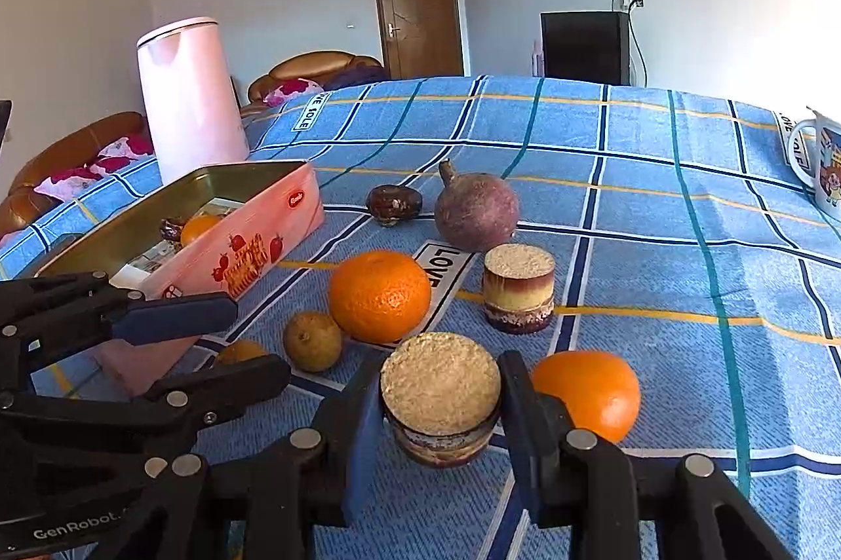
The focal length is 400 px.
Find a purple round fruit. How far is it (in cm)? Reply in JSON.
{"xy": [477, 210], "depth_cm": 21.7}
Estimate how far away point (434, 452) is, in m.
0.101
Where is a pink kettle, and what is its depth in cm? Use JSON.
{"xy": [189, 99], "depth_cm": 40.6}
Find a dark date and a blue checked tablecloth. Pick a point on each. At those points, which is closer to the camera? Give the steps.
Dark date: at (393, 204), depth ≈ 26.8 cm
Blue checked tablecloth: at (729, 266), depth ≈ 19.0 cm
Depths: 19.0 < 26.8
Closer: blue checked tablecloth
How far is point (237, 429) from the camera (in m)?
0.139
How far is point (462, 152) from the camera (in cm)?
39.9
